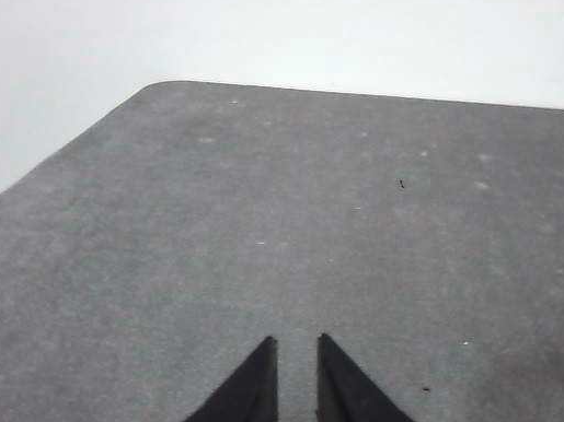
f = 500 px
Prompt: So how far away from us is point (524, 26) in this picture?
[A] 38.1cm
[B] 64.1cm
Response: B

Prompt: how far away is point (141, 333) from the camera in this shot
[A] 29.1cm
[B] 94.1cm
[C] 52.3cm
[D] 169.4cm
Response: A

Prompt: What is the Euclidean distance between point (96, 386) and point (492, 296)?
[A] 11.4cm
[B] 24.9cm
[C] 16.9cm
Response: B

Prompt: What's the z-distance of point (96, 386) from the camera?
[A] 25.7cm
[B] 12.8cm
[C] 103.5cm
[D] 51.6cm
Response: A

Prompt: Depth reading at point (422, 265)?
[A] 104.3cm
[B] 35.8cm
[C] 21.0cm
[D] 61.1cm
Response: B

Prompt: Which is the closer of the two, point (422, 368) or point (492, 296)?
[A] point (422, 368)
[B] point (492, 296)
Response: A

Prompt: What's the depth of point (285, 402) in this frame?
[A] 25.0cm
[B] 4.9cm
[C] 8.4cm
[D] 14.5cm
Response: A

